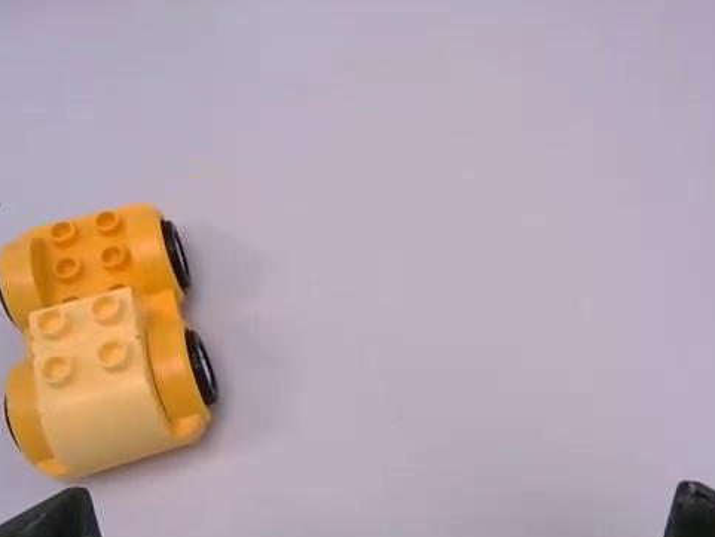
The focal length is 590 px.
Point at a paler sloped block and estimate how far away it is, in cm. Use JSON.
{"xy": [104, 403], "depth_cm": 17.1}
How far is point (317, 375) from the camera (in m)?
0.216
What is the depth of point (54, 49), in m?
0.286
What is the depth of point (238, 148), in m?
0.263
